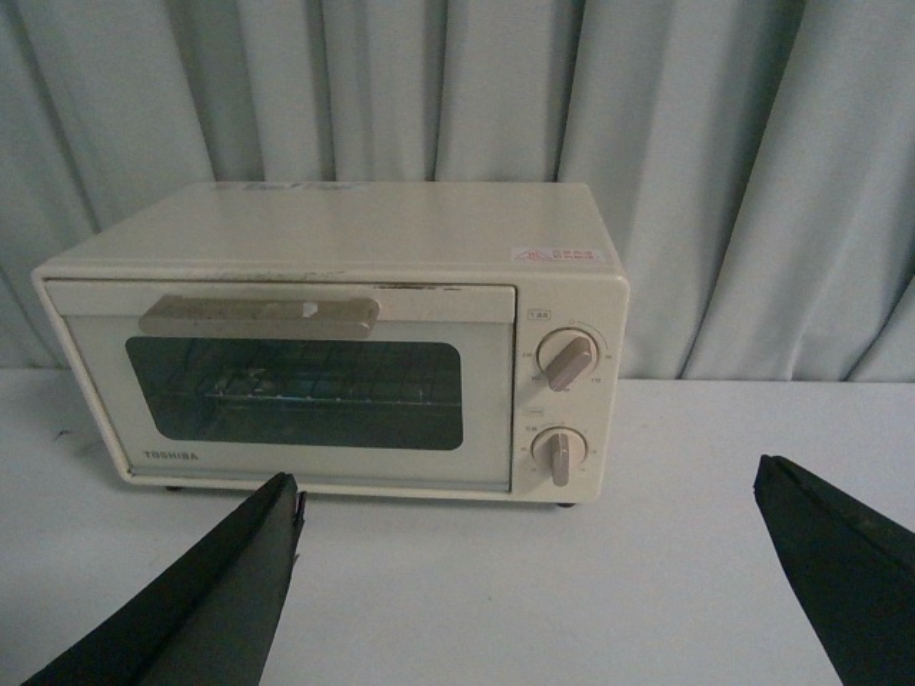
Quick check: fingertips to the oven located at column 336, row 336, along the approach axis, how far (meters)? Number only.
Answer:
0.200
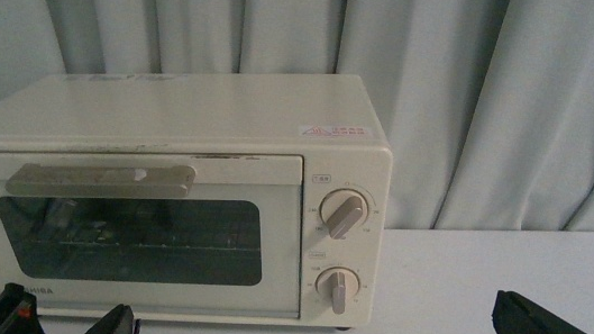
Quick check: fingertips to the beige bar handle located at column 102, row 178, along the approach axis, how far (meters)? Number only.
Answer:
0.208
